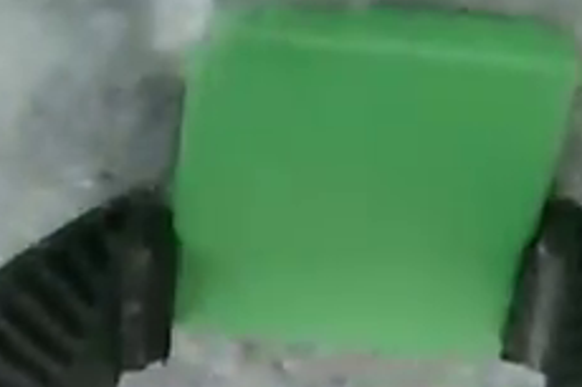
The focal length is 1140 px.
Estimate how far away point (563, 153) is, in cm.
11.5
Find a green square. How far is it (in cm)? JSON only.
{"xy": [378, 160], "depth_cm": 10.7}
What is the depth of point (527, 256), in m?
0.11
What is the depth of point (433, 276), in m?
0.11
